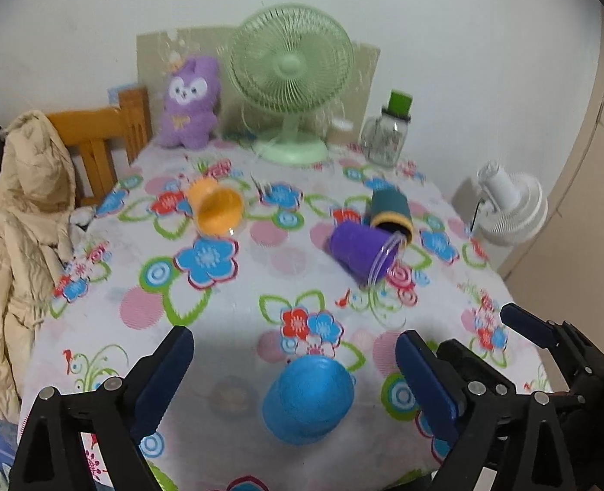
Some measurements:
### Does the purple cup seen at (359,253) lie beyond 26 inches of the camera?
No.

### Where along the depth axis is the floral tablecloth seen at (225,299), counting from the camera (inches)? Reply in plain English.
In camera coordinates, the floral tablecloth seen at (225,299) has a depth of 11.2 inches.

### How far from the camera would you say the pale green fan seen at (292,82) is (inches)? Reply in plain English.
The pale green fan seen at (292,82) is at a depth of 15.0 inches.

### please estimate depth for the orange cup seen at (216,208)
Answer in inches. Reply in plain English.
From where the picture was taken, the orange cup seen at (216,208) is about 15.1 inches away.

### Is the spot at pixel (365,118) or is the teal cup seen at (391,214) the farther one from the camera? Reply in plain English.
Seen from the camera, of the spot at pixel (365,118) and the teal cup seen at (391,214) the further one is the spot at pixel (365,118).

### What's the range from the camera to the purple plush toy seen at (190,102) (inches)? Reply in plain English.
The distance from the camera to the purple plush toy seen at (190,102) is 18.6 inches.

